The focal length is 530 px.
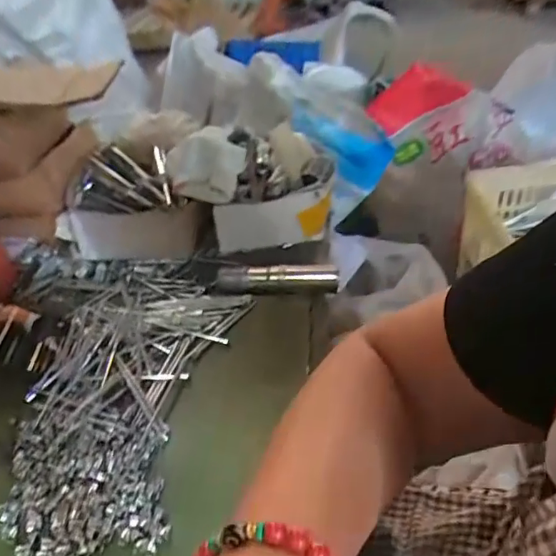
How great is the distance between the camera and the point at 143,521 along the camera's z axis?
0.348 meters

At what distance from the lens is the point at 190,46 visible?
1.361 metres

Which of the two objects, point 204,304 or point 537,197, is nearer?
point 204,304

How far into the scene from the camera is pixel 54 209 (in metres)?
0.583

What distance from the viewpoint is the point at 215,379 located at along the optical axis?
45.5 centimetres

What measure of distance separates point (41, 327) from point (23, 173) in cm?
16.8

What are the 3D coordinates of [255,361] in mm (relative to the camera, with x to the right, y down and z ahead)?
(-20, 75, 469)

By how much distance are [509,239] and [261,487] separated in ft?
2.604

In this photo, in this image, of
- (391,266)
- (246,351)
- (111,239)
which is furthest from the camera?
(391,266)

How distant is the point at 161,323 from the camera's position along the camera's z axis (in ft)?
1.583

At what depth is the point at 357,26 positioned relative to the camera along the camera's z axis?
6.398 feet

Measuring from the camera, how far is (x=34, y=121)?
1.688 feet

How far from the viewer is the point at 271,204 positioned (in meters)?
0.562

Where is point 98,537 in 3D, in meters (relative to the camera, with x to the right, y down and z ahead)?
(-0.116, 0.168, 0.342)

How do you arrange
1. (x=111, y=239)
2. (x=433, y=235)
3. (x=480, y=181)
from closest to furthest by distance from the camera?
(x=111, y=239) → (x=480, y=181) → (x=433, y=235)

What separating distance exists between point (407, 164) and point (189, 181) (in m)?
0.682

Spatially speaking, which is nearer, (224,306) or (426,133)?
(224,306)

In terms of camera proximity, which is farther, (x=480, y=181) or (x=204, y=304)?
(x=480, y=181)

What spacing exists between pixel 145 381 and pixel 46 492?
10.8cm

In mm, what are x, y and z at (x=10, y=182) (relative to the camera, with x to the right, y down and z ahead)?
(-282, -101, 556)

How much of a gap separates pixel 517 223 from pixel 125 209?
0.703 m

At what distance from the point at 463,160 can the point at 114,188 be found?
2.647 ft

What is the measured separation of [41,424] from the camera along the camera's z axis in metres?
0.416
